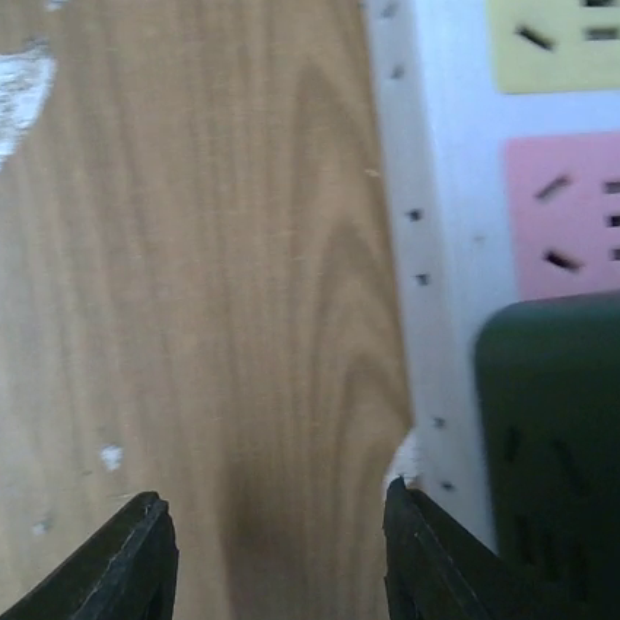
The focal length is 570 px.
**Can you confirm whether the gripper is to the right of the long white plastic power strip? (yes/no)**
No.

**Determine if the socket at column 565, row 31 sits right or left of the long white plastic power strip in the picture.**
Right.

